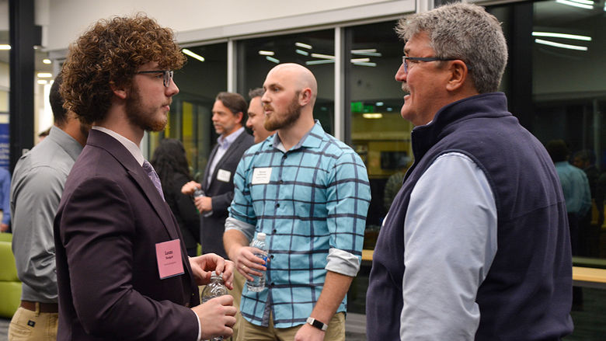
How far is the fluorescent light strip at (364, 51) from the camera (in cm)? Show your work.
Edge pixels: (351, 52), (376, 51)
True span ≈ 25.3 cm
Apparent span = √((376 - 351)² + (52 - 51)²) = 25 px
Focal length ≈ 580 px
Depth = focal length × true span / apparent span = 580 × 25.3 / 25 = 587.0 cm
